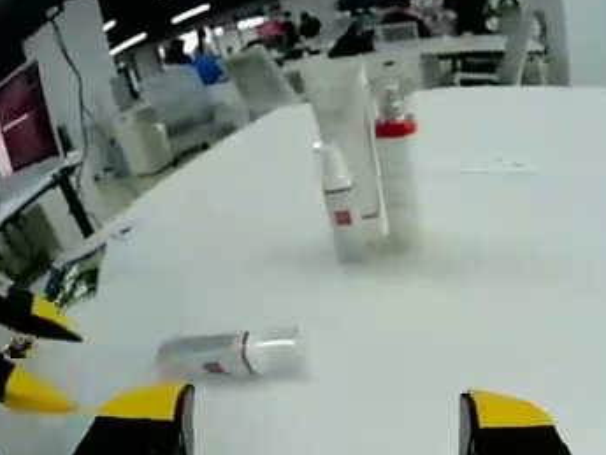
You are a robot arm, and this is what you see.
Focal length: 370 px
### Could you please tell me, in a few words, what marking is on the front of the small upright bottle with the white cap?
A small red square

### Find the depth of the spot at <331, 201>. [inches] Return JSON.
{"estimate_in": 13.4}

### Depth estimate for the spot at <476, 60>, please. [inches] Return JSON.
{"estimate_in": 81.4}

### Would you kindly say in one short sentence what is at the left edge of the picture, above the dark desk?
It is a screen with a reddish display.

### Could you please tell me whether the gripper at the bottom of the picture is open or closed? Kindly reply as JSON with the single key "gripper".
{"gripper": "open"}

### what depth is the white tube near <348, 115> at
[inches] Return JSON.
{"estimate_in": 12.8}

